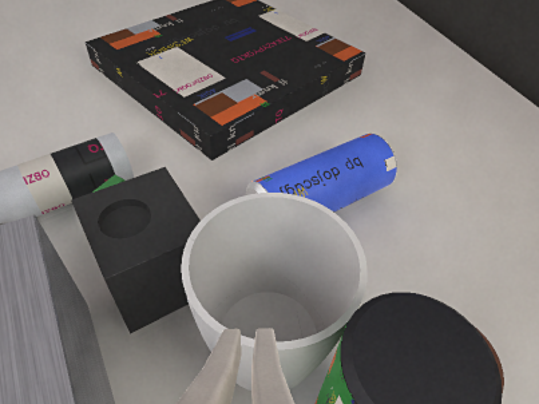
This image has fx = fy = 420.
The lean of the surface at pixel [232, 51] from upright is 90°.
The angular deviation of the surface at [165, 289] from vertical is 0°.
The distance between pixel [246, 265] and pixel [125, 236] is 8cm.
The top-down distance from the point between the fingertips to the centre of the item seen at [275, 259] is 7cm.
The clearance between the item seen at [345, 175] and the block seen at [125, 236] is 6cm.
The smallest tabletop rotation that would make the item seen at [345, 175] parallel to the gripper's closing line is 32°.
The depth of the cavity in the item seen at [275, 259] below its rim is 9cm.
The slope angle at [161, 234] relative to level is 0°.
